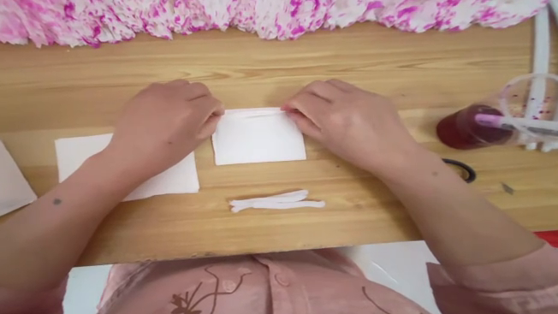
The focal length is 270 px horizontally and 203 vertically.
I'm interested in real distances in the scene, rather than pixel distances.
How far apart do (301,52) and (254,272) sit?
0.317 meters

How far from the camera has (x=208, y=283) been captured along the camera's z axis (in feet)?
0.657

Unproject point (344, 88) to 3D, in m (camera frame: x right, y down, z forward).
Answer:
(0.056, -0.082, 0.261)

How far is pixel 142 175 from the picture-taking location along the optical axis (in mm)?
202

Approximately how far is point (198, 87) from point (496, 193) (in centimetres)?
34.1

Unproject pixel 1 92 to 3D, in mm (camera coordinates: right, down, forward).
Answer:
(-308, -96, 250)

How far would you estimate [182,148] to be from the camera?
22.2 cm

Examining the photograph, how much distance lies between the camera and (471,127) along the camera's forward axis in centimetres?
31.2

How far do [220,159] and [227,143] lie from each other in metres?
0.023

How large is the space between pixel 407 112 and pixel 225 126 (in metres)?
0.210

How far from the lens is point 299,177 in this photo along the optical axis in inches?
11.33

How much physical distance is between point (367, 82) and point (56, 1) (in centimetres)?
33.9

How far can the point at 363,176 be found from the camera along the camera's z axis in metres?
0.301

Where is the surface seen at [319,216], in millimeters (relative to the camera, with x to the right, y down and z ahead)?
(38, 80, 281)

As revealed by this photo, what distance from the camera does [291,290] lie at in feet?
0.695

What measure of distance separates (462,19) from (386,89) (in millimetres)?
147

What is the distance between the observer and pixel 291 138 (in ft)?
0.954

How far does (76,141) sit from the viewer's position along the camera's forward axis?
0.797 ft
